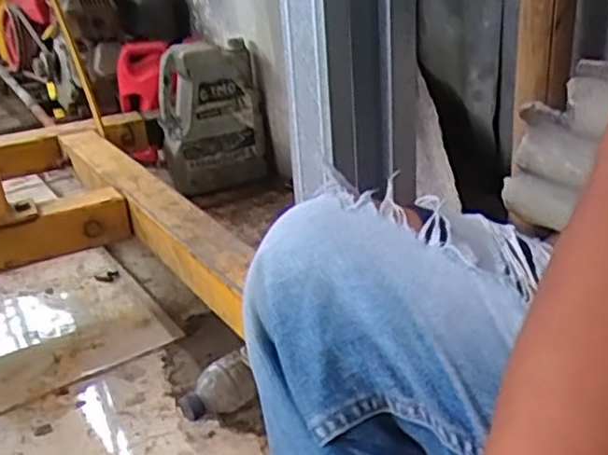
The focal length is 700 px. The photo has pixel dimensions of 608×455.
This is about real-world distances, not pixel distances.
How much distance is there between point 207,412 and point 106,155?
567mm

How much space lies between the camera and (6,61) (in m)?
1.861

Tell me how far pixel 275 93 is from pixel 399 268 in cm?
113.1

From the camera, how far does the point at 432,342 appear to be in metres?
0.358

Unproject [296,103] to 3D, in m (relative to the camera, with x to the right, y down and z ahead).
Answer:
(-0.008, -0.129, 0.729)

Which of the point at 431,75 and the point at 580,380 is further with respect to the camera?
the point at 431,75

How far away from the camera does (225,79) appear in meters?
1.400

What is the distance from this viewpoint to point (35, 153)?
4.406ft

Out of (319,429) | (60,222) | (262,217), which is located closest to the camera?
(319,429)

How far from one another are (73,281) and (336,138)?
65.3 centimetres

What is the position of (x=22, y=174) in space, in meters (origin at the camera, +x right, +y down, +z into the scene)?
(-0.544, -0.102, 1.372)

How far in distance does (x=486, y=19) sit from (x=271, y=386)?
32.38 inches

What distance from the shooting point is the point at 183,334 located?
1.043 meters

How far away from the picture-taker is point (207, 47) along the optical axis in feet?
4.526

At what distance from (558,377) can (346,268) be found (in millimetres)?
143

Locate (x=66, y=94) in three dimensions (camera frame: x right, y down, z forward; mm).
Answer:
(-574, -322, 1713)

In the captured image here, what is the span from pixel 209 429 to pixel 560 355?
0.655 meters

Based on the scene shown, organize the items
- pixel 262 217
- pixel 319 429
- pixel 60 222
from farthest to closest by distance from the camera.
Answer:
pixel 262 217
pixel 60 222
pixel 319 429

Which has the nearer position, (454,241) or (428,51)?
(454,241)

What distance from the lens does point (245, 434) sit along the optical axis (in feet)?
2.803

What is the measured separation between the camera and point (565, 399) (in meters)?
0.267

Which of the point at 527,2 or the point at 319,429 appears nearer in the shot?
the point at 319,429

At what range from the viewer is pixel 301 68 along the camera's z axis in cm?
70.0
